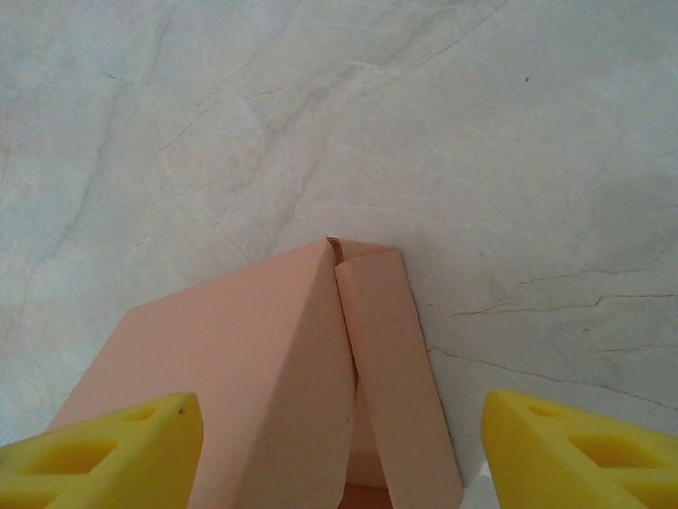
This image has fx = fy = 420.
1. Camera-to-wider panel seen at (x=234, y=362) range (millimeters)?
130 mm.
2. Does point (x=137, y=134) fall at a range of less than 400 mm from the camera? Return a boolean.
True
3. Guess how far point (x=73, y=94) is from the lens. Use millimeters.
314 mm.
4. How far does point (x=214, y=94) lie from the point of view of this shot (millimeters)?
226 mm.
5. Order point (x=126, y=44) and point (x=574, y=85) by distance to the camera: which is closest?
Point (x=574, y=85).
6. How far off is point (x=126, y=44) from the wider panel seen at (x=234, y=362) (millimeters)?
244 mm.
7. What is the direct line distance between point (x=574, y=85) and point (x=73, y=94) (millimeters)?
337 mm.
